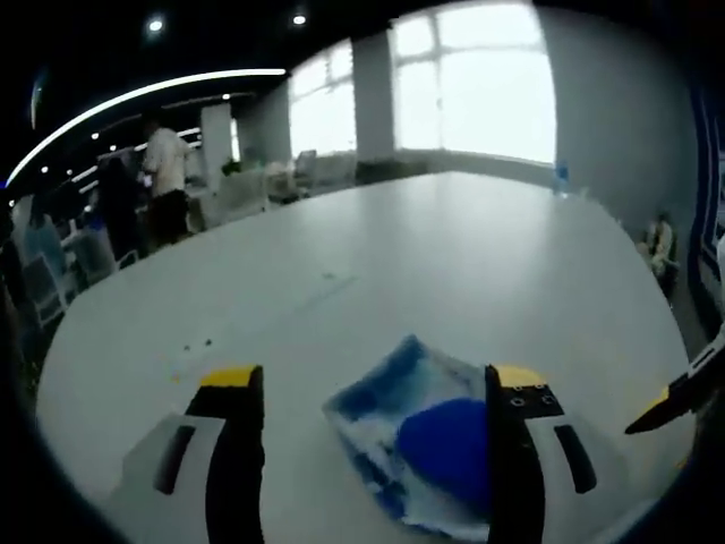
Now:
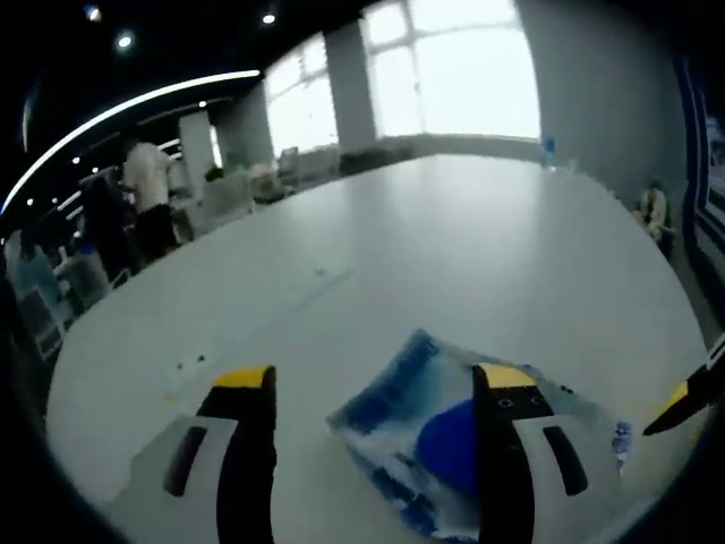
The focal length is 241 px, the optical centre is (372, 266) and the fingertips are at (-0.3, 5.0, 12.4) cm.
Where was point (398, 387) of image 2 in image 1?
[386, 383]
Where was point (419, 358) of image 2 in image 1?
[409, 360]
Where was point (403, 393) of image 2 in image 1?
[391, 389]
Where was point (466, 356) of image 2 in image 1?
[450, 362]
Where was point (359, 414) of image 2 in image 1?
[350, 402]
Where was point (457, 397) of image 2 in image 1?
[440, 397]
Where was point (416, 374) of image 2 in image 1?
[404, 374]
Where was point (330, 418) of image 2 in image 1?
[325, 404]
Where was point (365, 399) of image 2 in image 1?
[357, 390]
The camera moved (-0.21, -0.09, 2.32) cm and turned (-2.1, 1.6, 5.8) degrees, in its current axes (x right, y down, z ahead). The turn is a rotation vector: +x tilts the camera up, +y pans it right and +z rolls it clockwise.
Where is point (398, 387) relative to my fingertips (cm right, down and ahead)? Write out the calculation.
In image 1: (386, 383)
Lens distortion: small
Without the rotation = (386, 383) rotated by (2.1, -1.6, -5.8) degrees = (390, 370)
Parallax in y = 370 − 387 = -17 px
Pixels from centre = 370 − 266 = 104 px
Depth = (focal length × move down − pixels from centre × move ahead) ÷ parallax = (241 × (-0.09) − 104 × 2.32) ÷ (-17) = (-21.69 − 241.28) ÷ (-17) = -262.97 ÷ (-17) = 15.5 cm
Right of the camera ≈ 1.8 cm
Down from the camera ≈ 8.6 cm
Offset = (right, down, depth) − fingertips = (1.8, 8.6, 15.5) − (-0.3, 5.0, 12.4) = (2.1, 3.6, 3.1) cm
Between the fingers? no
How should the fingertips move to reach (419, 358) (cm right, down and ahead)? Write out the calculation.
In image 1: (409, 360)
Lens distortion: small
Without the rotation = (409, 360) rotated by (2.1, -1.6, -5.8) degrees = (410, 346)
Parallax in y = 346 − 358 = -12 px
Pixels from centre = 346 − 266 = 80 px
Depth = (focal length × move down − pixels from centre × move ahead) ÷ parallax = (241 × (-0.09) − 80 × 2.32) ÷ (-12) = (-21.69 − 185.6) ÷ (-12) = -207.29 ÷ (-12) = 17.3 cm
Right of the camera ≈ 3.7 cm
Down from the camera ≈ 7.1 cm
Offset = (right, down, depth) − fingertips = (3.7, 7.1, 17.3) − (-0.3, 5.0, 12.4) = (4.0, 2.1, 4.9) cm
Between the fingers? no
